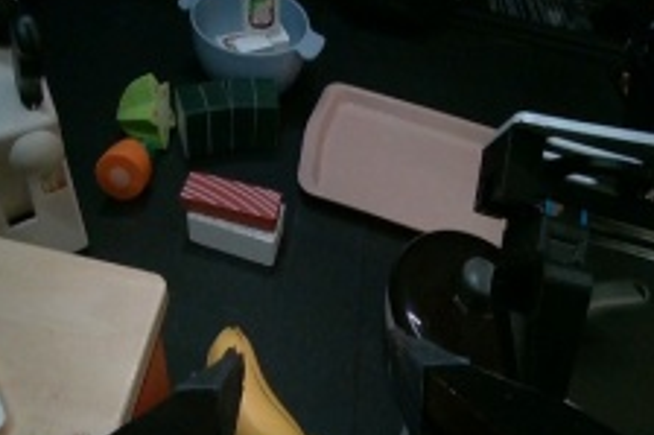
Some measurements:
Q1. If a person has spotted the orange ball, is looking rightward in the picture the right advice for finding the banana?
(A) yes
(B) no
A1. (A)

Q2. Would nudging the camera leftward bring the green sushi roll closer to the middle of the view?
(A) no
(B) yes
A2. (B)

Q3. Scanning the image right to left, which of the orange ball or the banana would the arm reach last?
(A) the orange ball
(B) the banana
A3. (A)

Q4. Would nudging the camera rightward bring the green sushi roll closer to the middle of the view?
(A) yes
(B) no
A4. (B)

